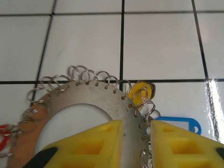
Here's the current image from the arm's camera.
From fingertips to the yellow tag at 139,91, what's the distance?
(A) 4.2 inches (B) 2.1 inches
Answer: (A) 4.2 inches
